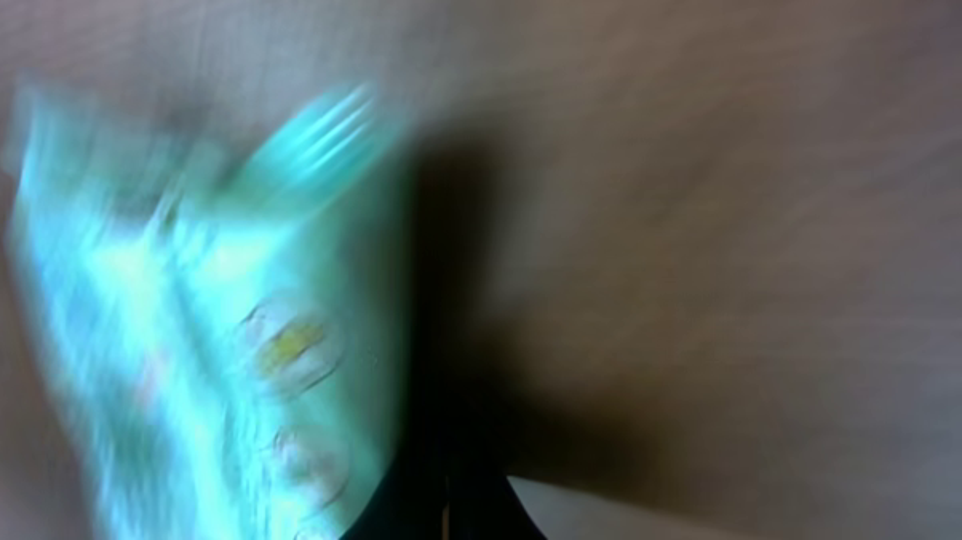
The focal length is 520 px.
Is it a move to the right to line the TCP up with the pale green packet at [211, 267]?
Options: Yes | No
No
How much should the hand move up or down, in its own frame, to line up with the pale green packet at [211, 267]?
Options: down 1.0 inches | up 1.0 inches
up 1.0 inches
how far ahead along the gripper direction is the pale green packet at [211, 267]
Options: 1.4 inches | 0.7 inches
0.7 inches
